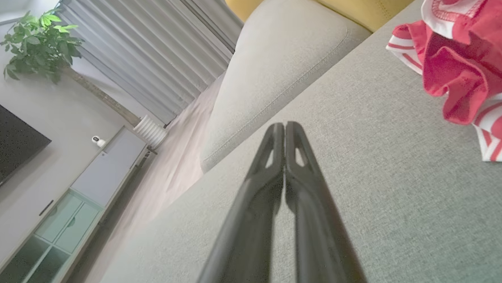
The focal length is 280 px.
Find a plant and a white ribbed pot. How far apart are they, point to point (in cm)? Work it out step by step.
Plant: pixel (42, 45), depth: about 288.0 cm
White ribbed pot: pixel (148, 130), depth: about 342.5 cm
Gap in the image plane: about 128.1 cm
Depth gap = 342.5 - 288.0 = 54.5 cm
Total distance = sqrt(gap in the image plane^2 + depth gap^2) = sqrt(128.1^2 + 54.5^2) = 139.2 cm
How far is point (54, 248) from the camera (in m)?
1.884
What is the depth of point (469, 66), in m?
0.193
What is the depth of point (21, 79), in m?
2.792
